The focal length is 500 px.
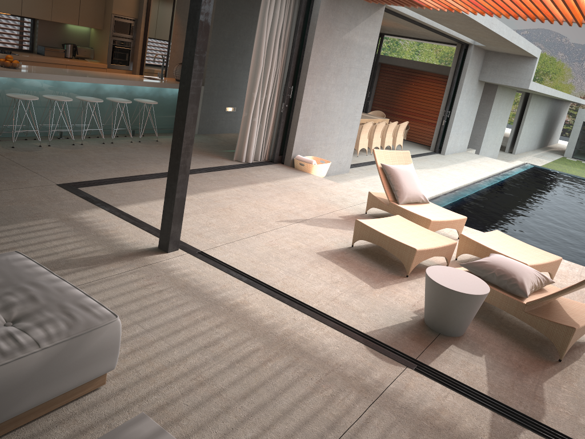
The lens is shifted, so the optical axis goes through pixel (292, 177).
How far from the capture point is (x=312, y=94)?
824cm

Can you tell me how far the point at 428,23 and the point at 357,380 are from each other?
9863 mm

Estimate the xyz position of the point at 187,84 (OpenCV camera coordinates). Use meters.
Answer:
(-0.81, -0.71, 3.88)

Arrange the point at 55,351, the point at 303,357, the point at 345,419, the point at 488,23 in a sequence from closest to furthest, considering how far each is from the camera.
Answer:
the point at 55,351
the point at 345,419
the point at 303,357
the point at 488,23

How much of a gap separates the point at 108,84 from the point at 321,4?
350cm

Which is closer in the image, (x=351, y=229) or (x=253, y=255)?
(x=253, y=255)

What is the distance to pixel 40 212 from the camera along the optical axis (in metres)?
4.51

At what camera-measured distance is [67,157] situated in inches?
250

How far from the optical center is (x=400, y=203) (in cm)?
610

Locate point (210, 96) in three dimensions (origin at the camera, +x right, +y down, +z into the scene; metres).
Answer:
(-1.53, -1.51, 9.43)

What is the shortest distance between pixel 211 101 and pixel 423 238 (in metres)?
5.65

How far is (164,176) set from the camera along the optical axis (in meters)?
6.36

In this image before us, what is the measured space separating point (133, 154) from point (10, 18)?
13.3 ft

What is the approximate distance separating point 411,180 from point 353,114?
3.53 metres

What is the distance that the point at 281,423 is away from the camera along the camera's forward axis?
2.51 metres

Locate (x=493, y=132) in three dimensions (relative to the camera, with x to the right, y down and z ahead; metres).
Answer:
(7.75, -1.70, 19.48)

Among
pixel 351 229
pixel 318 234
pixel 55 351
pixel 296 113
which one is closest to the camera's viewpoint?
pixel 55 351

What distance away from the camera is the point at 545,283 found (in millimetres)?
4223

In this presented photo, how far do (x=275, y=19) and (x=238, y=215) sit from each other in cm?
348

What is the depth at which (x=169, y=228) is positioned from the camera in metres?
4.15

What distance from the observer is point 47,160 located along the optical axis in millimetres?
6058

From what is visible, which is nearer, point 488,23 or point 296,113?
point 296,113

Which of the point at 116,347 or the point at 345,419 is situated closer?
the point at 116,347
